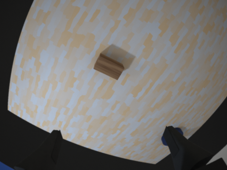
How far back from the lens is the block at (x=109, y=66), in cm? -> Roughly 26.1 cm
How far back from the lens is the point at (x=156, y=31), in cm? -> Roughly 26.1 cm
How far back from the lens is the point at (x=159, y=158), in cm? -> Roughly 51.6 cm
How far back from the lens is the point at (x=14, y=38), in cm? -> Roughly 96.3 cm
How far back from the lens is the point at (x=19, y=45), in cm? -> Roughly 24.6 cm
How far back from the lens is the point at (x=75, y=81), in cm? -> Roughly 30.4 cm
